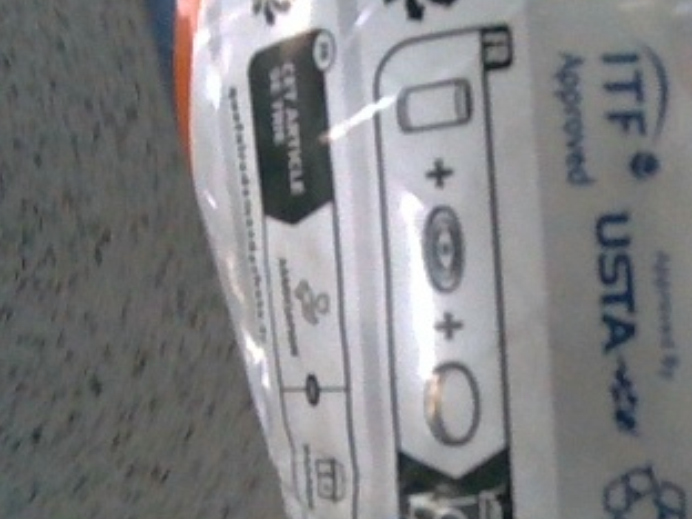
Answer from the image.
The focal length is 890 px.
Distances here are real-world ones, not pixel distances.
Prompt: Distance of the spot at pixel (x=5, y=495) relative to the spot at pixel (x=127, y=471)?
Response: 0.028m.

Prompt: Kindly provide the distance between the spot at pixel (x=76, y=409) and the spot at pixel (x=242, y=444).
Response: 0.040m.

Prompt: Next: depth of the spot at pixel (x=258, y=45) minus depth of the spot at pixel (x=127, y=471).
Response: -0.144m.

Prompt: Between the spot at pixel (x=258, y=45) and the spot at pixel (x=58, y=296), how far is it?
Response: 0.170m.

